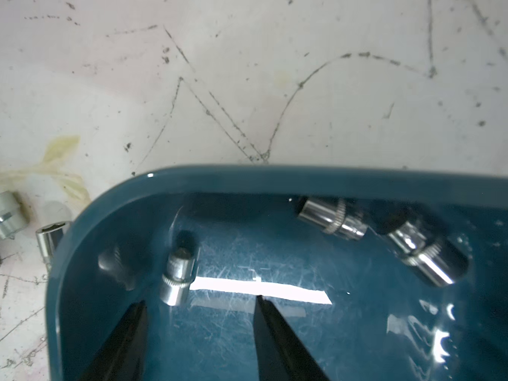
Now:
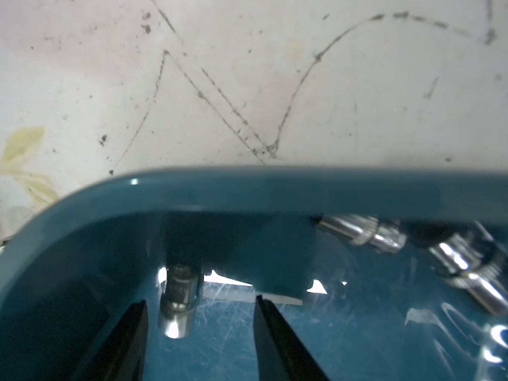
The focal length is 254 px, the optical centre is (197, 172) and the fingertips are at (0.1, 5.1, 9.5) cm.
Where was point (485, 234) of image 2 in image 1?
[430, 222]
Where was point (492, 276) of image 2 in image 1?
[434, 254]
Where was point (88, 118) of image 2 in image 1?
[116, 129]
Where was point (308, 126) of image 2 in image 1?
[293, 139]
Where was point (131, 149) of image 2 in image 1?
[151, 155]
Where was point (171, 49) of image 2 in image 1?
[185, 76]
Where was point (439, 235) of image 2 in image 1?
[395, 224]
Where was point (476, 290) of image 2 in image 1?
[424, 266]
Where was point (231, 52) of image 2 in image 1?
[232, 80]
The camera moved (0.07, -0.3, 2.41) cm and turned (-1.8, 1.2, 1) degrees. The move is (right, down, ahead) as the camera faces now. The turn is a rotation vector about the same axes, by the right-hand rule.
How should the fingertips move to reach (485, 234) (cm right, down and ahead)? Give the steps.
In image 1: (430, 222)
Lens distortion: small
Corrected for the turn = (430, 222) rotated by (1.8, -1.2, -1) degrees = (420, 209)
Disparity in x = 420 − 485 = -65 px
Pixels from centre = 420 − 197 = 223 px
Depth = (focal length × move right − pixels from centre × move ahead) / disparity = (254 × 0.07 − 223 × 2.41) / (-65) = (17.78 − 537.43) / (-65) = -519.65 / (-65) = 8.0 cm
Right of the camera ≈ 9.1 cm
Down from the camera ≈ 1.8 cm
Offset = (right, down, depth) − fingertips = (9.1, 1.8, 8.0) − (0.1, 5.1, 9.5) = (9.0, -3.3, -1.5) cm
Between the fingers? no
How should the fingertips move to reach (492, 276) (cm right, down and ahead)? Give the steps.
In image 1: (434, 254)
Lens distortion: small
Corrected for the turn = (434, 254) rotated by (1.8, -1.2, -1) degrees = (423, 240)
Disparity in x = 423 − 492 = -69 px
Pixels from centre = 423 − 197 = 226 px
Depth = (focal length × move right − pixels from centre × move ahead) / disparity = (254 × 0.07 − 226 × 2.41) / (-69) = (17.78 − 544.66) / (-69) = -526.88 / (-69) = 7.6 cm
Right of the camera ≈ 8.9 cm
Down from the camera ≈ 2.9 cm
Offset = (right, down, depth) − fingertips = (8.9, 2.9, 7.6) − (0.1, 5.1, 9.5) = (8.8, -2.2, -1.9) cm
Between the fingers? no
